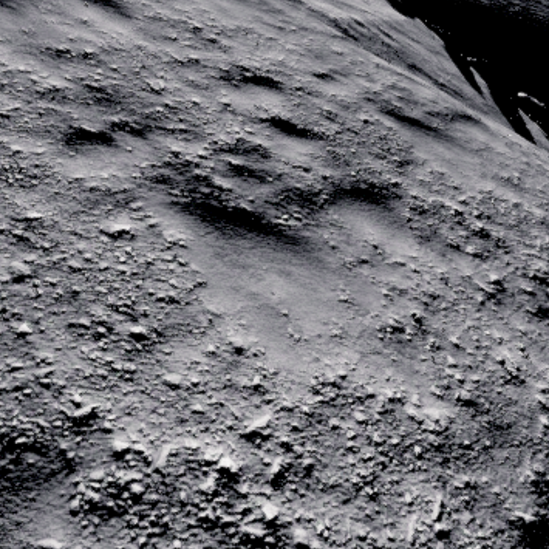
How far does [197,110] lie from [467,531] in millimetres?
4074

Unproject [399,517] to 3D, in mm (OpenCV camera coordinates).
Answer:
(658, 1283, 2871)

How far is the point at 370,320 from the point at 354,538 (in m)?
1.53

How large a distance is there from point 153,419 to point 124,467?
0.28 meters

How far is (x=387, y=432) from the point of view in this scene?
3.21m

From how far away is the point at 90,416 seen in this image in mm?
2506

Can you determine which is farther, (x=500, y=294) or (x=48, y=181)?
(x=500, y=294)

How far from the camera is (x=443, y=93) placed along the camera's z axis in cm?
964

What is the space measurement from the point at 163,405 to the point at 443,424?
186 cm

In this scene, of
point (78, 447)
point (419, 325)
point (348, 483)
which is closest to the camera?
point (78, 447)

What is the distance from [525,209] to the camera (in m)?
6.35

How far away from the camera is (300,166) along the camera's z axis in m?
4.94

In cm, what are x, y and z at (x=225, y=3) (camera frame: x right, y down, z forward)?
(-79, -432, 743)

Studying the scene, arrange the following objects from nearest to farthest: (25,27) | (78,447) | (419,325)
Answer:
(78,447)
(419,325)
(25,27)

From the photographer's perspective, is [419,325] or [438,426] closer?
[438,426]

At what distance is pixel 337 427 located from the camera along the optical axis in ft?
10.1

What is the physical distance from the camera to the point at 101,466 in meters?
2.38

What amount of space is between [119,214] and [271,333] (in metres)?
1.38

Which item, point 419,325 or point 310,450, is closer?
point 310,450

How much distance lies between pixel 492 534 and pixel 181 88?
4.55m

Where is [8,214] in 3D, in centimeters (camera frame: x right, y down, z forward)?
(-174, -40, 309)

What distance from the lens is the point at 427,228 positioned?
5083mm

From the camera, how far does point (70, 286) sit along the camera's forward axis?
294 cm
